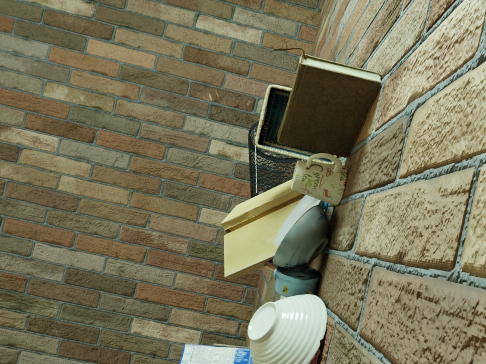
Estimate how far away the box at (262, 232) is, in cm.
132.8
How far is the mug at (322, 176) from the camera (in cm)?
105.6
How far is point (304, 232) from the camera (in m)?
1.044
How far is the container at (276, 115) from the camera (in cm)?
123.0
